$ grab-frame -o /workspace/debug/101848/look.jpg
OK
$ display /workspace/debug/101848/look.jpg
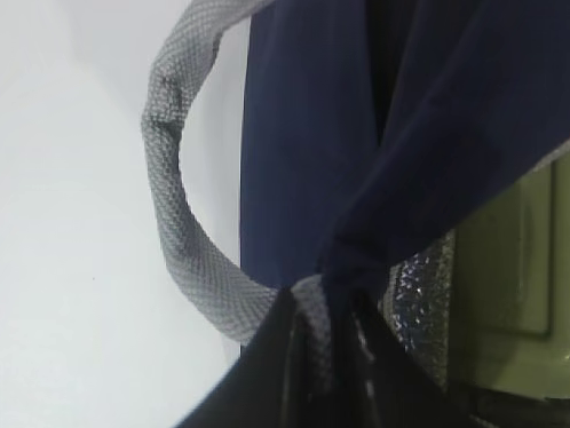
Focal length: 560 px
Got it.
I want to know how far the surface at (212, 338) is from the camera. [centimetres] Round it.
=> About 27 cm.
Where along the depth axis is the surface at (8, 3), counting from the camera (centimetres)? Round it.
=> Around 25 cm.
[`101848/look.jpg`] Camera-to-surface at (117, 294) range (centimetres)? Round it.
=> It's about 26 cm away.
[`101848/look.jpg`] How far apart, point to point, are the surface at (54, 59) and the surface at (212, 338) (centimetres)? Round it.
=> It comes to 15 cm.
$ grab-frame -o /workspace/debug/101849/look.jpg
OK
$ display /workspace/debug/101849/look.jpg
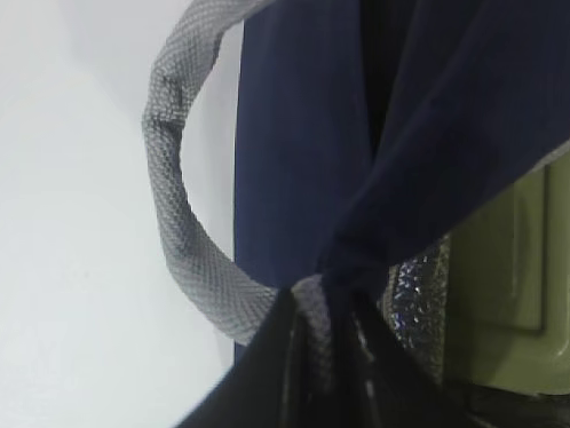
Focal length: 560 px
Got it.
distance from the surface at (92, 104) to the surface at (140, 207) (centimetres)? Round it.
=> Straight line: 5 cm.
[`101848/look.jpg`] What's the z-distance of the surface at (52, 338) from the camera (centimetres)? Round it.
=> 26 cm from the camera.
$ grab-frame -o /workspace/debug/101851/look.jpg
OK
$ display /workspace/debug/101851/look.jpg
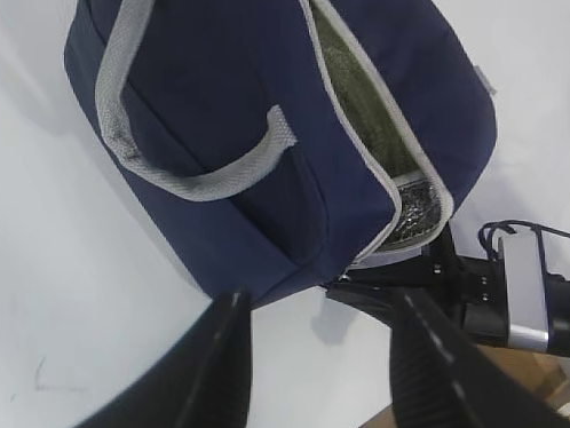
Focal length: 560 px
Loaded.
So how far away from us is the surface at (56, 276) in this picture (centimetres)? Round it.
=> Maybe 39 cm.
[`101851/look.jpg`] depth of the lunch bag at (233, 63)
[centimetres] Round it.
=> The lunch bag at (233, 63) sits about 27 cm away.
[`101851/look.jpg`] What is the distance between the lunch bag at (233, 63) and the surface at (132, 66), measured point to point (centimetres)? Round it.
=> Just about 7 cm.
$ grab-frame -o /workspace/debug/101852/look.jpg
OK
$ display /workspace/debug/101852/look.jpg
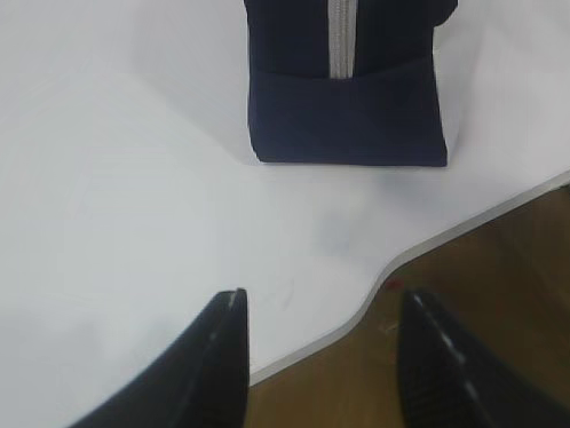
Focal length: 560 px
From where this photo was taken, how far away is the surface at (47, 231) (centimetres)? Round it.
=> Looks like 37 cm.
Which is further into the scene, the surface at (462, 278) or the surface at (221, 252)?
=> The surface at (462, 278) is further away.
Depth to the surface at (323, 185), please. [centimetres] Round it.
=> Depth: 36 cm.
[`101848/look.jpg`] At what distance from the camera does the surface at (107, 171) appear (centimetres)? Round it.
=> 26 cm from the camera.
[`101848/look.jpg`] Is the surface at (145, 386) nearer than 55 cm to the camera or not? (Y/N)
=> Y
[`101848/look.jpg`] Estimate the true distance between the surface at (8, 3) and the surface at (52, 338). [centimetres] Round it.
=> It's about 15 cm.
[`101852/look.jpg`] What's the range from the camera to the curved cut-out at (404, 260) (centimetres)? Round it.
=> Approximately 32 cm.
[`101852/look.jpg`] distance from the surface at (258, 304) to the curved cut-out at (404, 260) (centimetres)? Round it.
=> Estimated: 9 cm.
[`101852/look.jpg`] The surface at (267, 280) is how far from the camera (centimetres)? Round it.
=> 32 cm.
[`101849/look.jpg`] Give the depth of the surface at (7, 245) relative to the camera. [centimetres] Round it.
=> 25 cm or so.
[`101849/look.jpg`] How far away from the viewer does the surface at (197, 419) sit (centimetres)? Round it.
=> Estimated at 7 cm.
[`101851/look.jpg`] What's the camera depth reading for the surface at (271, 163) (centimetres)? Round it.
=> It's roughly 28 cm from the lens.
